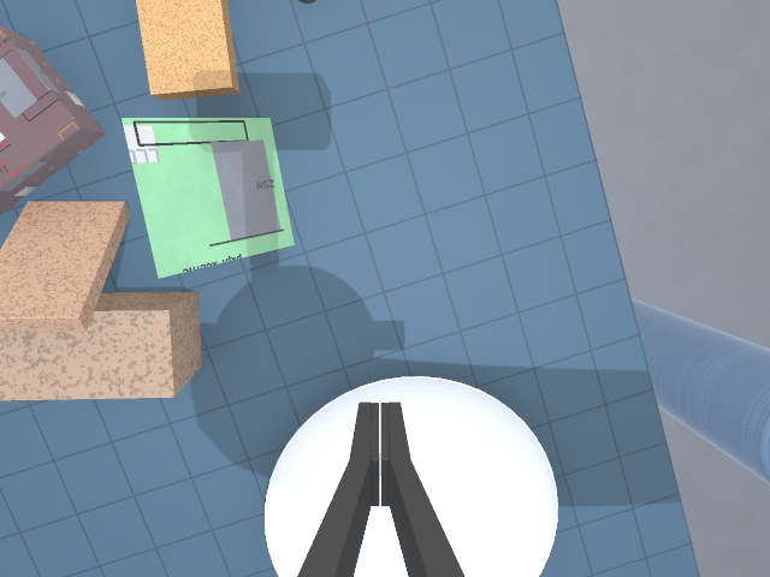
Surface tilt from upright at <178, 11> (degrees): 90°
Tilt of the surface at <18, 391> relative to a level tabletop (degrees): 0°
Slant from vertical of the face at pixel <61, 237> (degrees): 38°
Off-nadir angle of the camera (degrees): 9°
